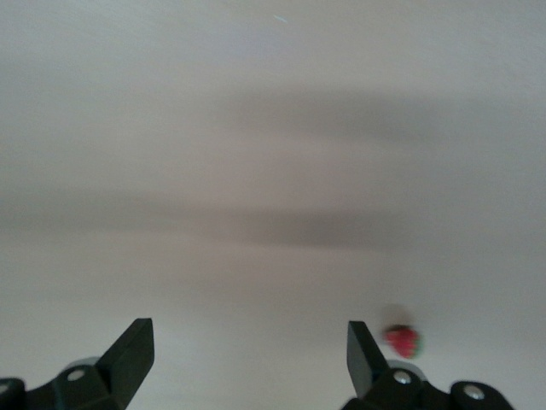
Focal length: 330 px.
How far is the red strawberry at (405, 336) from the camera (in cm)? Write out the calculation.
Physical size: about 2.9 cm
Edges: (393, 349), (413, 330)
Size in the image = sqrt((413 - 393)^2 + (349 - 330)^2) = 28 px
Depth = focal length * physical size / size in the image = 330 * 2.9 / 28 = 34.2 cm
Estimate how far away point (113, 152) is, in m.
0.261
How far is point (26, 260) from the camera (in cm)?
30.0
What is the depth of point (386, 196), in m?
0.286
